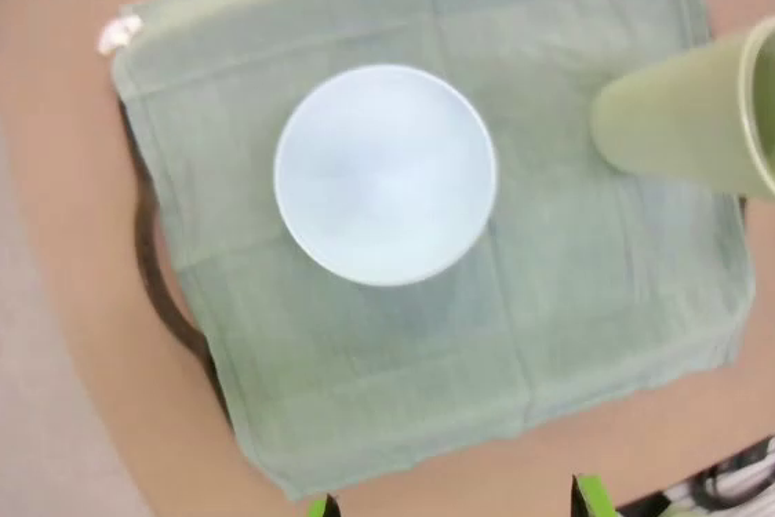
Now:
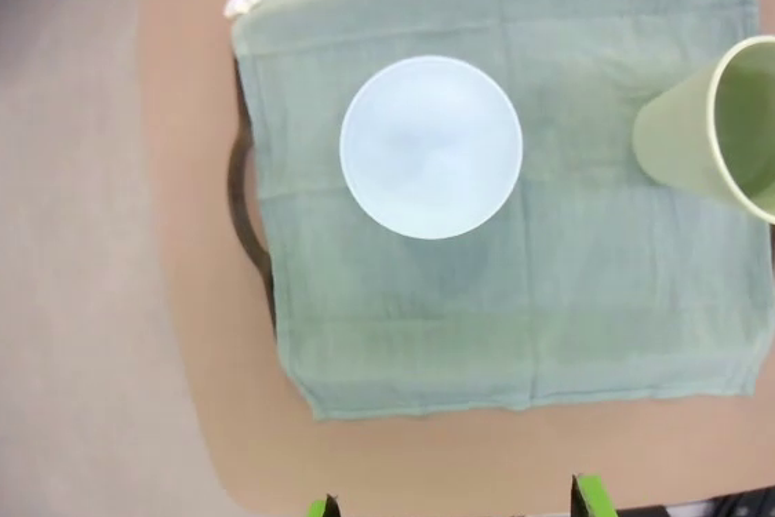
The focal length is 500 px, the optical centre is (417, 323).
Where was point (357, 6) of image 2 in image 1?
[261, 16]
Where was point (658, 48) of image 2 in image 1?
[603, 25]
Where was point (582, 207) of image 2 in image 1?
[548, 211]
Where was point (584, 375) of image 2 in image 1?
[575, 388]
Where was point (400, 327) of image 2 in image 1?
[372, 384]
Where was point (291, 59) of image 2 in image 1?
[189, 93]
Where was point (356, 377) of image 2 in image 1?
[333, 448]
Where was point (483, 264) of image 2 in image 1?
[451, 294]
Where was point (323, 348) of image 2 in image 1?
[290, 425]
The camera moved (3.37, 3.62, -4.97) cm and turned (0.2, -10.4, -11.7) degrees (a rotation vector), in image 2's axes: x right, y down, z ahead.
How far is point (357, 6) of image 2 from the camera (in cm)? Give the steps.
Match in image 1: (261, 16)
Lens distortion: too large to triangulate
Depth by eye: about 29.5 cm
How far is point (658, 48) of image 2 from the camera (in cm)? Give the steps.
Match in image 1: (603, 25)
Lens distortion: too large to triangulate
Depth by eye: about 29.7 cm
